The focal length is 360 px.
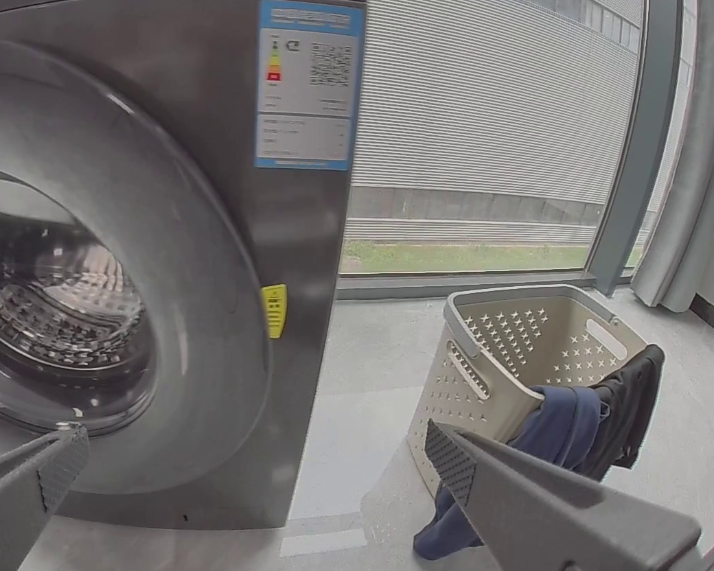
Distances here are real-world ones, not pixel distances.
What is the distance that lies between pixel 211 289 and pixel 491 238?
1.327m

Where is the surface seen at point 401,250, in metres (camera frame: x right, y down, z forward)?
(0.155, -0.118, 1.270)

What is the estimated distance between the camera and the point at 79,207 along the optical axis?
0.174m

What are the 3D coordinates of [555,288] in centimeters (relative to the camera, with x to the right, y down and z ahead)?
(41.0, 1.2, 72.6)

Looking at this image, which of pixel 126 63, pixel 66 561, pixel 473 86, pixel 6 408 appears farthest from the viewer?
pixel 473 86

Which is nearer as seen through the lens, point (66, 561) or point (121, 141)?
point (121, 141)

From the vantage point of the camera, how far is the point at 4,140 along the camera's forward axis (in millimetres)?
130

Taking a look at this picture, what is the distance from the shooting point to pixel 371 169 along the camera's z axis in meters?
1.078

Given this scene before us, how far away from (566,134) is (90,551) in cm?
178.2

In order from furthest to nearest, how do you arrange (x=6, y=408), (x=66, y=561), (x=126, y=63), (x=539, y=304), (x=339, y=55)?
(x=539, y=304)
(x=66, y=561)
(x=6, y=408)
(x=339, y=55)
(x=126, y=63)

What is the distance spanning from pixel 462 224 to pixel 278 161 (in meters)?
1.167

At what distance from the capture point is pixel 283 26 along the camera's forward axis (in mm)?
179

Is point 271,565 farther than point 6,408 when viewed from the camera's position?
Yes

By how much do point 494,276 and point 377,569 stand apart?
1160 mm

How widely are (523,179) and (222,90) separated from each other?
133.1 cm

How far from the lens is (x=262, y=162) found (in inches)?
8.65

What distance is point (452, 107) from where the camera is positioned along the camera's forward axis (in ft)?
3.475

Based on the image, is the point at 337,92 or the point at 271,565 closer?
the point at 337,92

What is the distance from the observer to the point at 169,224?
0.602 feet

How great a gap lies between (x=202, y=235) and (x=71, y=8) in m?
0.166

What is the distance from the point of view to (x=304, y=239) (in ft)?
0.854

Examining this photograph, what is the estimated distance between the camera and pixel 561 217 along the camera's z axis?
57.50 inches

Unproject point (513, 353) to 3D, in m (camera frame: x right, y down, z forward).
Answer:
(0.340, 0.146, 0.780)
